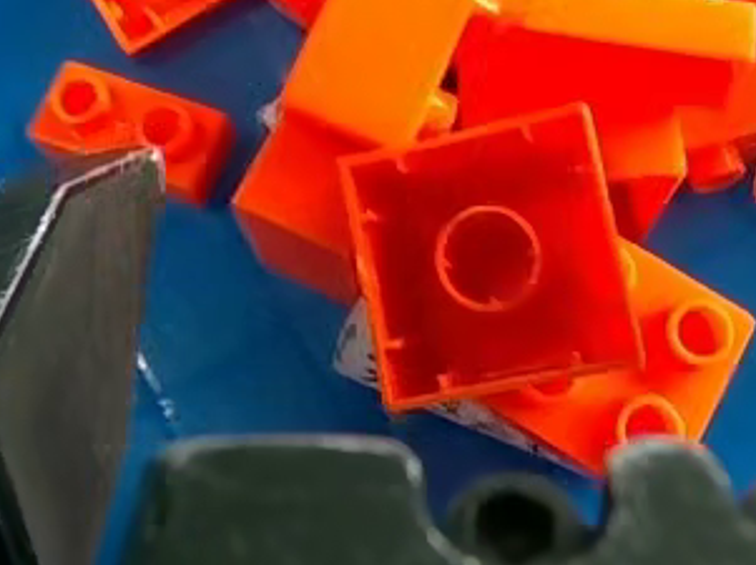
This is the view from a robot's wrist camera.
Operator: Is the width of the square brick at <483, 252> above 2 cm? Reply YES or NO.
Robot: YES
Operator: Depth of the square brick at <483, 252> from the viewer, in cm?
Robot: 12.7
